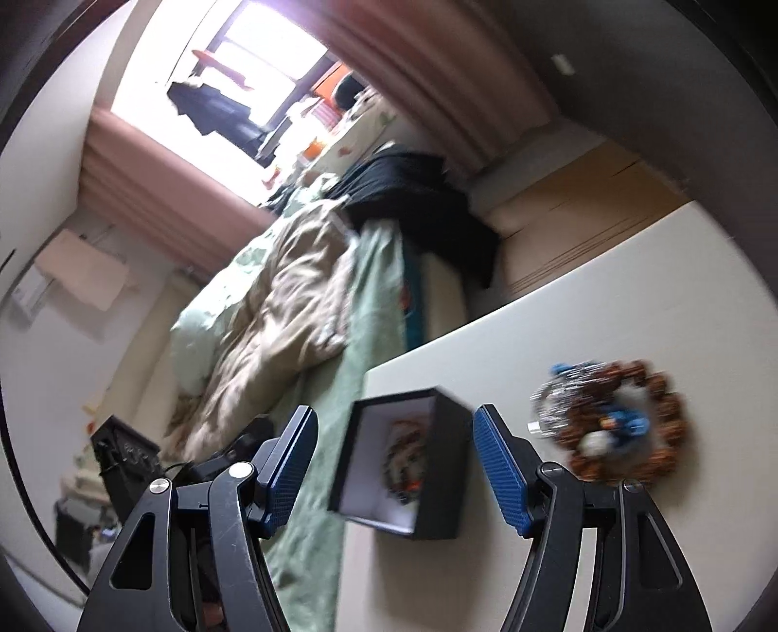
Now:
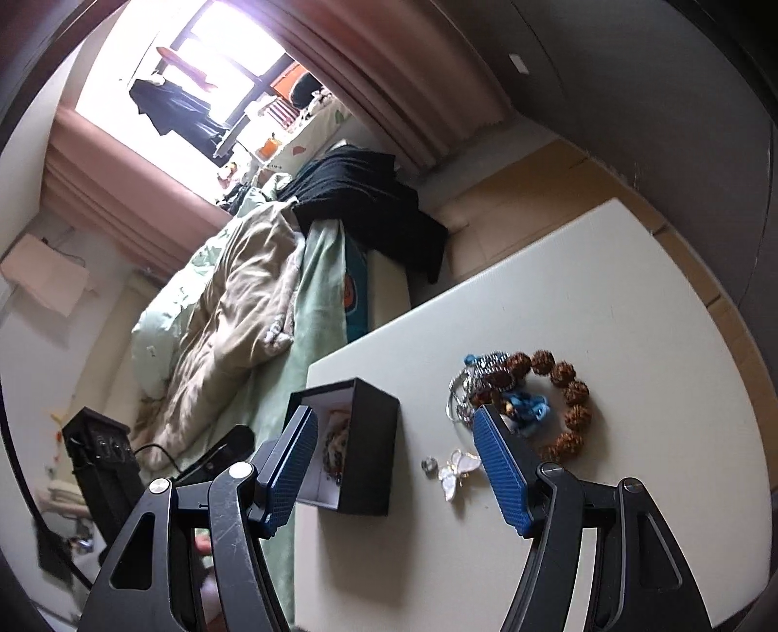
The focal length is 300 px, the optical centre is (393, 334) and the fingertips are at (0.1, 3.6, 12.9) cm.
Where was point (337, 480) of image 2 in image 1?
[400, 498]
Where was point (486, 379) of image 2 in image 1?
[585, 391]
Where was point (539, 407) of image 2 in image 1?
[635, 422]
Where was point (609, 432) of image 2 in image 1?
[703, 448]
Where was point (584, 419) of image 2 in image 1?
[681, 435]
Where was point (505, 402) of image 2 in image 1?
[602, 416]
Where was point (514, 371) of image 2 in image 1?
[612, 382]
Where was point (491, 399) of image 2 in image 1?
[587, 413]
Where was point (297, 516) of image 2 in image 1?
[349, 535]
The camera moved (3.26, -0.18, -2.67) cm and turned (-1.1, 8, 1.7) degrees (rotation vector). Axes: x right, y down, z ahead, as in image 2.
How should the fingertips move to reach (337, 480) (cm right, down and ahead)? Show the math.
Same point in image 1: (400, 498)
Lens distortion: too large to triangulate
Depth ≈ 26.9 cm
Right of the camera ≈ -5.6 cm
Down from the camera ≈ 14.5 cm
From the fingertips = (right, down, depth) - fingertips = (-5.6, 14.5, 26.9) - (0.1, 3.6, 12.9) = (-5.7, 10.9, 14.0) cm
Would closing now pinch that exact spot? no
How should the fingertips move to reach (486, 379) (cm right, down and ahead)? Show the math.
Same point in image 1: (585, 391)
Lens distortion: too large to triangulate
Depth ≈ 20.5 cm
Right of the camera ≈ 6.6 cm
Down from the camera ≈ 3.2 cm
From the fingertips = (right, down, depth) - fingertips = (6.6, 3.2, 20.5) - (0.1, 3.6, 12.9) = (6.5, -0.4, 7.6) cm
Would closing now pinch that exact spot? no
